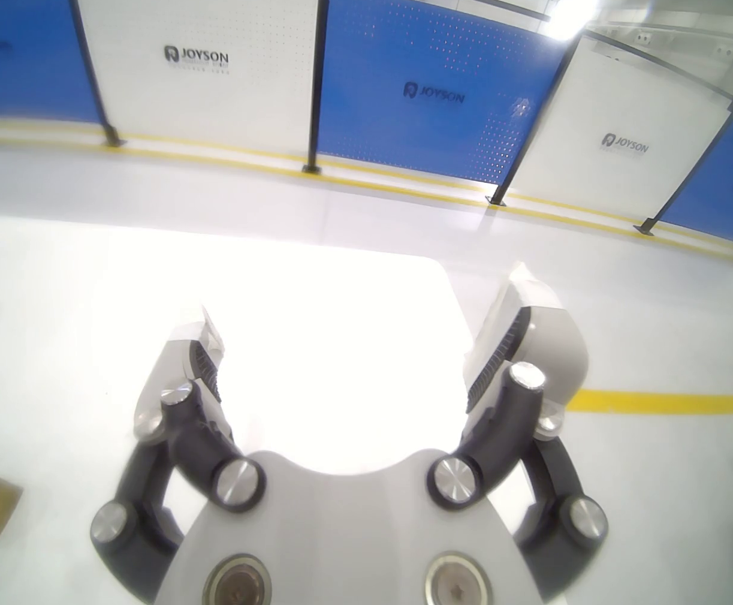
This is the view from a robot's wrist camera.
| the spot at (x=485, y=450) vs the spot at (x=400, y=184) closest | spot at (x=485, y=450) |
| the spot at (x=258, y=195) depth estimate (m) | 1.72 |
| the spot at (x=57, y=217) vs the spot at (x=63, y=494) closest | spot at (x=63, y=494) |
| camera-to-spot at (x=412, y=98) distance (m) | 1.73 |
